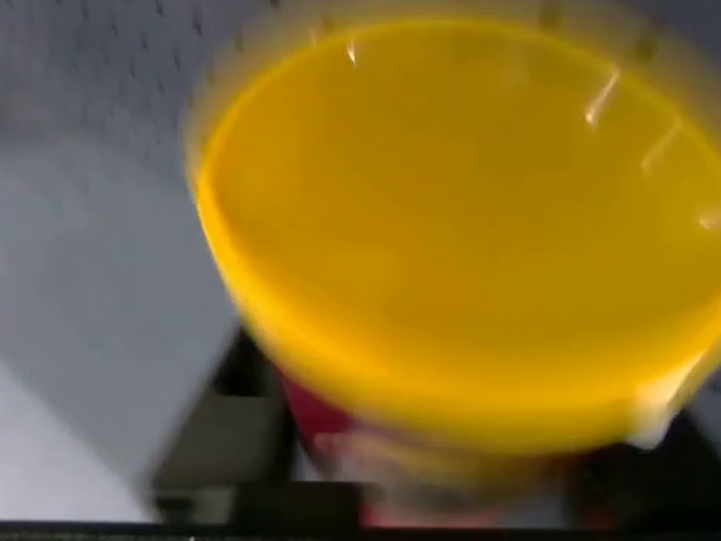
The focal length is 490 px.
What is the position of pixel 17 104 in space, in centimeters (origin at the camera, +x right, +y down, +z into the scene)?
(-27.0, -13.1, 40.4)

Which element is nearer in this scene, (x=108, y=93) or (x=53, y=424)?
(x=53, y=424)

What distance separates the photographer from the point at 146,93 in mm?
312

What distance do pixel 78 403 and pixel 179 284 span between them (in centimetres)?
8.1

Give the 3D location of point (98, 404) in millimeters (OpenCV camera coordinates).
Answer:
(-132, 68, 258)

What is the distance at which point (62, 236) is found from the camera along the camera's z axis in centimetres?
32.3

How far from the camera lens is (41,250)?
1.043ft

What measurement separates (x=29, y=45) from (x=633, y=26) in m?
0.411

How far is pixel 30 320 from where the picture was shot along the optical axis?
0.288 metres

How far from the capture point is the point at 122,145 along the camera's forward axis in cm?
37.2

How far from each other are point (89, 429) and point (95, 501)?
0.036 metres

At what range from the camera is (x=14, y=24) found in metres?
0.367

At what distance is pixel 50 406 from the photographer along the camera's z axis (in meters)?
0.258

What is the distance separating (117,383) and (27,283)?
0.096m

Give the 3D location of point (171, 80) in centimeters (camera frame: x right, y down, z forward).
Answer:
(-10.6, -10.7, 28.6)

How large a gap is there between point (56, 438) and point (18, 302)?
92mm

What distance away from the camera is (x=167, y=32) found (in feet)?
0.856

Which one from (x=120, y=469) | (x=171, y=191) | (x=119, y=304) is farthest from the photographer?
(x=171, y=191)

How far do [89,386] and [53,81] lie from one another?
25.5cm

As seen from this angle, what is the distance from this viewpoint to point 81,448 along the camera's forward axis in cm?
24.5

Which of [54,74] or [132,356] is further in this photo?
[54,74]

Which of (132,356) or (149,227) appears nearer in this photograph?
(132,356)

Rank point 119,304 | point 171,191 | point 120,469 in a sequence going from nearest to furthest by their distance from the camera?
point 120,469 < point 119,304 < point 171,191
